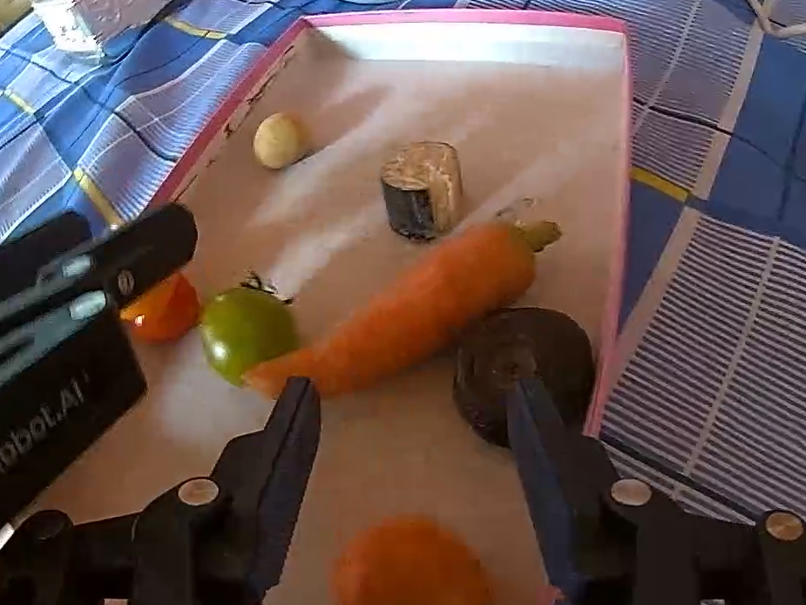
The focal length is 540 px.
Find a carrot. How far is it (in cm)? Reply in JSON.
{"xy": [475, 272], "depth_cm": 16.6}
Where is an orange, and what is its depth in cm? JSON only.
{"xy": [412, 588], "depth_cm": 11.1}
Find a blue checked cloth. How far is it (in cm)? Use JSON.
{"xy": [795, 355], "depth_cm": 15.5}
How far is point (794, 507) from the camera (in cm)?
12.3
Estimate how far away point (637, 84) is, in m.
0.250
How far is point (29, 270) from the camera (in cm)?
13.7
